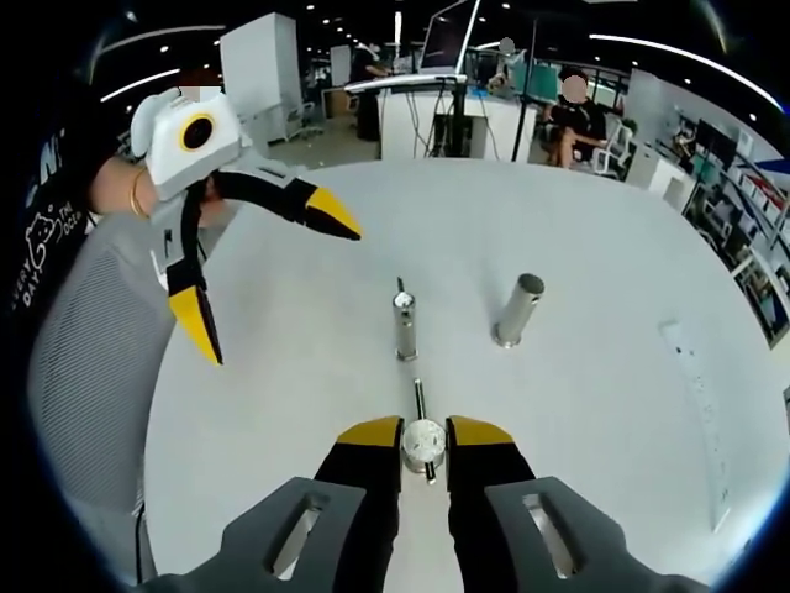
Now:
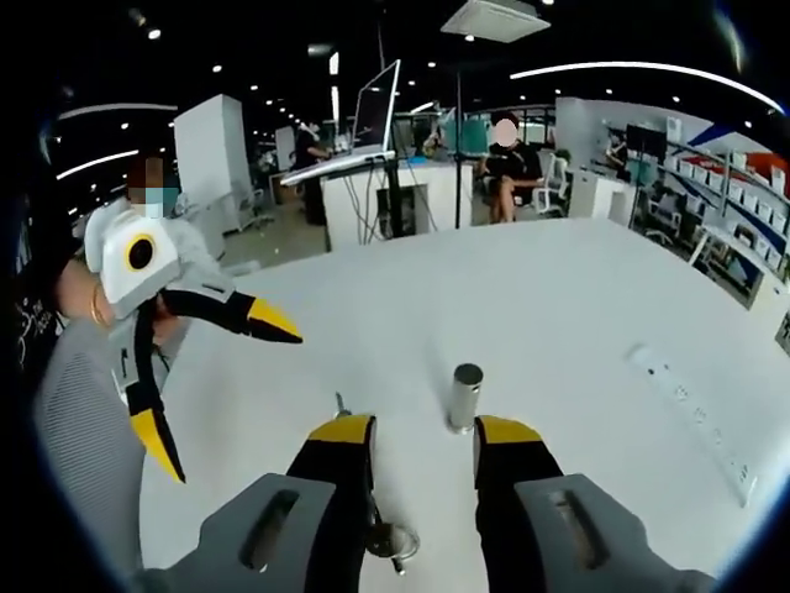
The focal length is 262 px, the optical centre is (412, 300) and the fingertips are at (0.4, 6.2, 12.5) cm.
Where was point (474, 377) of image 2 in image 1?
[537, 286]
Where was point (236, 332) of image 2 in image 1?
[289, 220]
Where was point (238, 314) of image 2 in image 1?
[296, 201]
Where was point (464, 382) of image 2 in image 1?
[527, 289]
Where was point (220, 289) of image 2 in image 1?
[280, 174]
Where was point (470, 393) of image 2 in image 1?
[528, 304]
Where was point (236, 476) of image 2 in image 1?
[270, 370]
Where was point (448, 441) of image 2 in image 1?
[494, 354]
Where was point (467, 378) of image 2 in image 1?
[530, 286]
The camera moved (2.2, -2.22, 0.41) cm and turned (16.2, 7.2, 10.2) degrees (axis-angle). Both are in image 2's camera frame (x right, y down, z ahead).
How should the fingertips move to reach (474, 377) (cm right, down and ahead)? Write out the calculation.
Same point in image 1: (537, 286)
Lens distortion: too large to triangulate
Depth ~ 16.1 cm
Right of the camera ~ 4.0 cm
Down from the camera ~ 5.0 cm
Offset = (right, down, depth) - fingertips = (4.0, 5.0, 16.1) - (0.4, 6.2, 12.5) = (3.6, -1.2, 3.6) cm
Between the fingers? no
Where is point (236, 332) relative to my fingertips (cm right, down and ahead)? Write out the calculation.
Same point in image 1: (289, 220)
Lens distortion: too large to triangulate
Depth ~ 17.2 cm
Right of the camera ~ -14.0 cm
Down from the camera ~ 2.5 cm
Offset = (right, down, depth) - fingertips = (-14.0, 2.5, 17.2) - (0.4, 6.2, 12.5) = (-14.4, -3.7, 4.7) cm
Between the fingers? no
